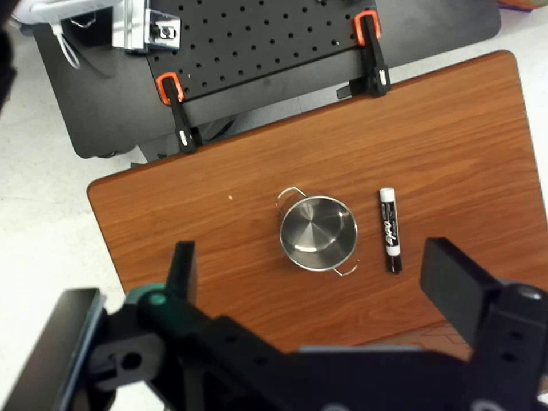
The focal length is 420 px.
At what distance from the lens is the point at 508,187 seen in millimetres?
608

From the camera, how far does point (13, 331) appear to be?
4.928 feet

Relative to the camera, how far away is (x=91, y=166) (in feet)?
4.666

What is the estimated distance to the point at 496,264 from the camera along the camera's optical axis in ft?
2.056

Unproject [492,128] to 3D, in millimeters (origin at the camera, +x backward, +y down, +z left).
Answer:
(-592, -104, -292)

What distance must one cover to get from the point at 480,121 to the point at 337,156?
19.5cm

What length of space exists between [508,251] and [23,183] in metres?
1.462

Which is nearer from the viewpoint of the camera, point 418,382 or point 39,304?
point 418,382

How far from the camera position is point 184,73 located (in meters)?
0.588

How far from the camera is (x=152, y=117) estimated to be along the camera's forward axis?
60.2cm

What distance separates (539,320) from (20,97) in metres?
1.619

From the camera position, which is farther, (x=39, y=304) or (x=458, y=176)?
(x=39, y=304)

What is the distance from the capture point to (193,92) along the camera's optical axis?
59.3cm

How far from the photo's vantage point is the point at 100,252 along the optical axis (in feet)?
4.817

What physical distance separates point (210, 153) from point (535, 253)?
0.481 metres

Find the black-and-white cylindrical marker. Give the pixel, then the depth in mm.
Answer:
(389,225), 599 mm

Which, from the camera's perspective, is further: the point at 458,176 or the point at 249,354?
the point at 458,176

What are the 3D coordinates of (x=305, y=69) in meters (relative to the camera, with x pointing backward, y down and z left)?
(-0.599, -0.192, -0.043)
